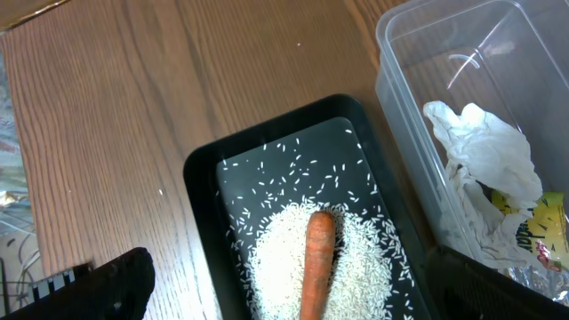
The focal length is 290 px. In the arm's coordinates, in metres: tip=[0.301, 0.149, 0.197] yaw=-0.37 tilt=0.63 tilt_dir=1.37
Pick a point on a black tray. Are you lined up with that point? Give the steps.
Black tray: pixel (200, 169)
Spot straight below the gripper: (309, 228)
Gap right in the image ~ -0.114 m
Gap up in the image ~ 0.058 m
Image right, in the arm's axes = (cos(yaw), sin(yaw)) = (cos(-0.37), sin(-0.37)) = (0.932, -0.362)
Image up, in the arm's axes = (-sin(yaw), cos(yaw)) = (0.362, 0.932)
Move = gap right * image right + gap up * image up = -0.114 * (0.932, -0.362) + 0.058 * (0.362, 0.932) = (-0.085, 0.095) m
Target = tip + move = (0.301, 0.149) + (-0.085, 0.095) = (0.216, 0.244) m
Distance to move = sqrt((-0.085)**2 + 0.095**2) = 0.127 m
Lined up (within 0.02 m)? 0.127 >= 0.02, so no
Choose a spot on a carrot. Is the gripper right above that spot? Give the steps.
Carrot: pixel (317, 259)
Spot straight below the gripper: (309, 228)
Gap right in the image ~ 0.008 m
Gap up in the image ~ -0.028 m
Image right, in the arm's axes = (cos(yaw), sin(yaw)) = (cos(-0.37), sin(-0.37)) = (0.932, -0.362)
Image up, in the arm's axes = (-sin(yaw), cos(yaw)) = (0.362, 0.932)
Move = gap right * image right + gap up * image up = 0.008 * (0.932, -0.362) + (-0.028) * (0.362, 0.932) = (-0.003, -0.029) m
Target = tip + move = (0.301, 0.149) + (-0.003, -0.029) = (0.298, 0.120) m
Distance to move = sqrt((-0.003)**2 + (-0.029)**2) = 0.029 m
Lined up (within 0.02 m)? 0.029 >= 0.02, so no
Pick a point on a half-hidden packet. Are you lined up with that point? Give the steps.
Half-hidden packet: pixel (542, 232)
Spot straight below the gripper: (309, 228)
Gap right in the image ~ 0.207 m
Gap up in the image ~ -0.002 m
Image right, in the arm's axes = (cos(yaw), sin(yaw)) = (cos(-0.37), sin(-0.37)) = (0.932, -0.362)
Image up, in the arm's axes = (-sin(yaw), cos(yaw)) = (0.362, 0.932)
Move = gap right * image right + gap up * image up = 0.207 * (0.932, -0.362) + (-0.002) * (0.362, 0.932) = (0.192, -0.077) m
Target = tip + move = (0.301, 0.149) + (0.192, -0.077) = (0.493, 0.072) m
Distance to move = sqrt(0.192**2 + (-0.077)**2) = 0.207 m
Lined up (within 0.02 m)? 0.207 >= 0.02, so no
